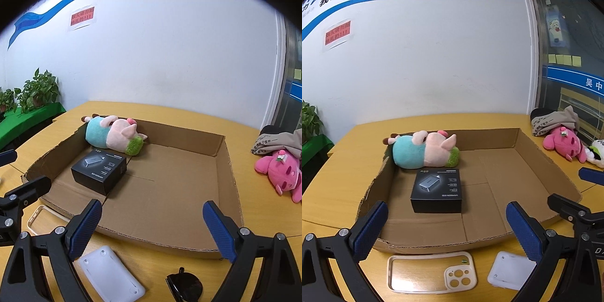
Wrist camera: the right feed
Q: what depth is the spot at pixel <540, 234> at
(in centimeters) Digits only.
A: 6.2
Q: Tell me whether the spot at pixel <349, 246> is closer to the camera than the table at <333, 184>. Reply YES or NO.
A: YES
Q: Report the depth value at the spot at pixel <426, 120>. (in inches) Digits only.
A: 32.2
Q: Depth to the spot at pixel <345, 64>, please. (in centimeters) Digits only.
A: 61.4
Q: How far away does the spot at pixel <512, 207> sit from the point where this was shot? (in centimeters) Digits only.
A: 10.0
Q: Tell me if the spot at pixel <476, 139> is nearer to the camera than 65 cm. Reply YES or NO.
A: YES
